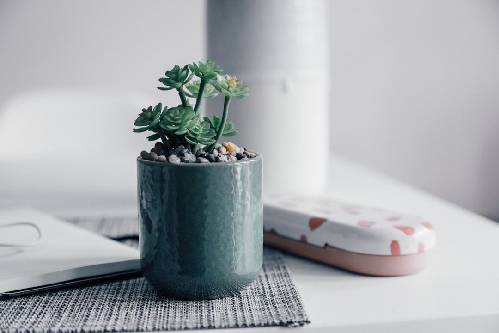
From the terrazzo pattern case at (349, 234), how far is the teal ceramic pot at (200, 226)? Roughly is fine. roughly 11 cm
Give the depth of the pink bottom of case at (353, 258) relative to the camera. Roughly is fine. roughly 52 cm
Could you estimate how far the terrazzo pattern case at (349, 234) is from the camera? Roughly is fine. roughly 52 cm
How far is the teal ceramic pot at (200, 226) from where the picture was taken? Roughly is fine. roughly 46 cm
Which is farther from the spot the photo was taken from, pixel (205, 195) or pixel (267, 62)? pixel (267, 62)
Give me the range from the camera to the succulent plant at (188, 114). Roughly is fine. roughly 46 cm
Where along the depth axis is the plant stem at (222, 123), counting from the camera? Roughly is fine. roughly 48 cm
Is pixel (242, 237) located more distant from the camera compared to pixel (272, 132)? no
